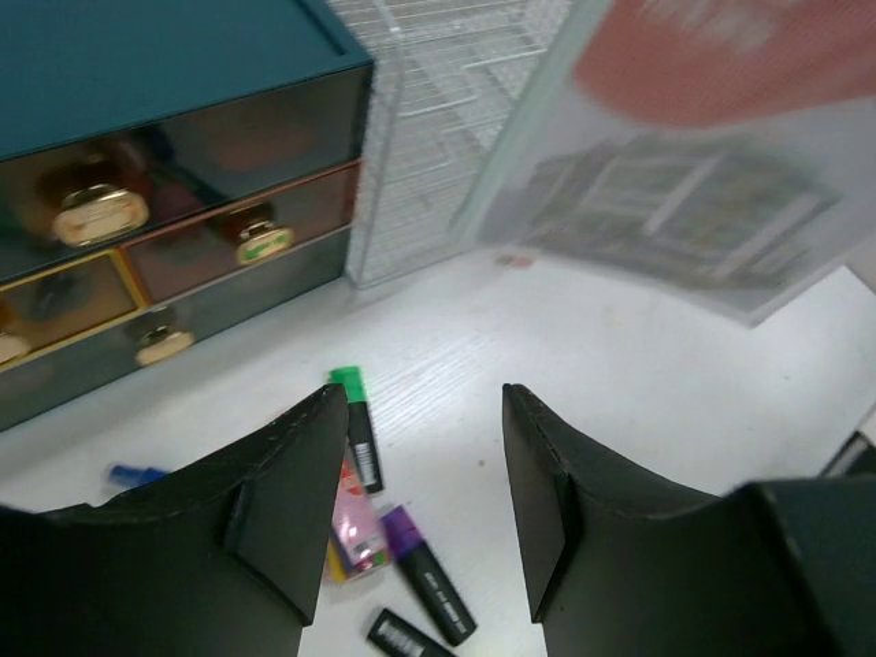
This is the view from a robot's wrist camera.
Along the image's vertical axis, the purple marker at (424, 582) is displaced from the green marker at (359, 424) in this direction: down.
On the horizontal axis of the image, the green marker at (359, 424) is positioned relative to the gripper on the left.
